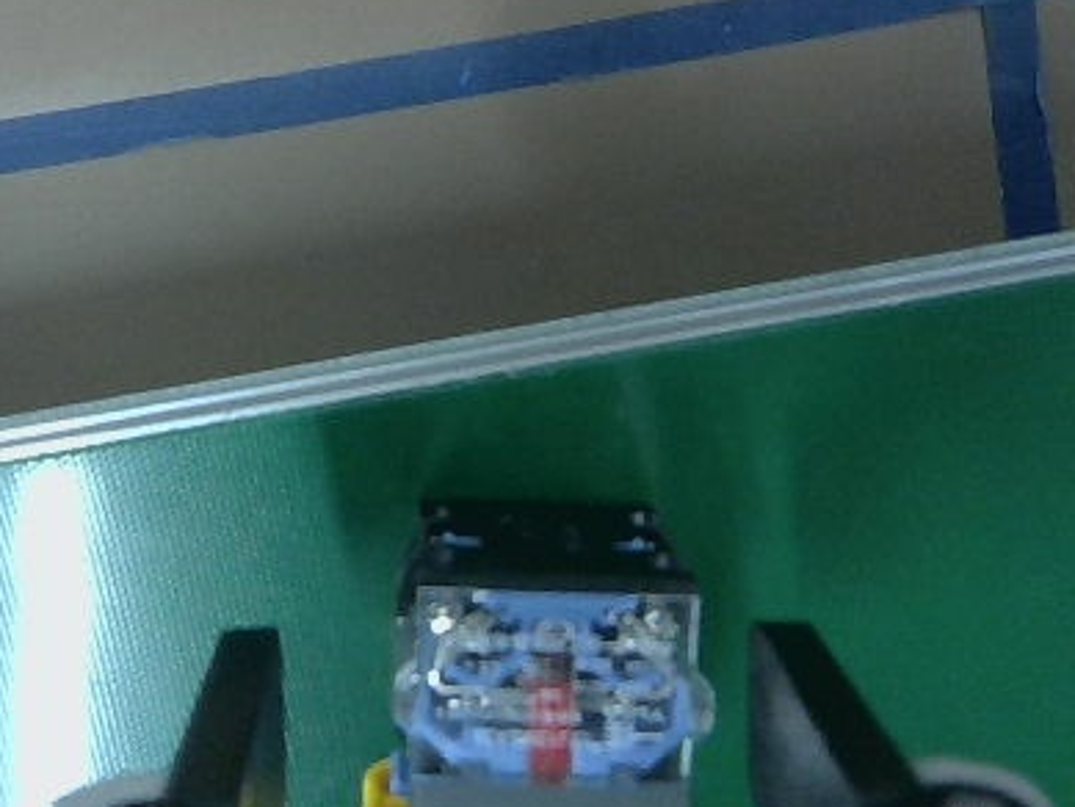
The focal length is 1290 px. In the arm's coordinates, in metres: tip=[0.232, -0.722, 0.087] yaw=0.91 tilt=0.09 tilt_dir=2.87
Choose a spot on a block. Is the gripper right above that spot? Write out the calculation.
Block: pixel (551, 697)
Spot straight below the gripper: (511, 686)
Error right in the image ~ 0.005 m
Error up in the image ~ -0.001 m
Image right, in the arm's axes = (cos(yaw), sin(yaw)) = (cos(0.91), sin(0.91)) = (0.614, 0.790)
Image up, in the arm's axes = (-sin(yaw), cos(yaw)) = (-0.790, 0.614)
Move = error right * image right + error up * image up = 0.005 * (0.614, 0.790) + (-0.001) * (-0.790, 0.614) = (0.004, 0.003) m
Target = tip + move = (0.232, -0.722) + (0.004, 0.003) = (0.236, -0.719) m
Length of the move = sqrt(0.004**2 + 0.003**2) = 0.005 m
Lined up (within 0.02 m)? 0.005 < 0.02, so yes
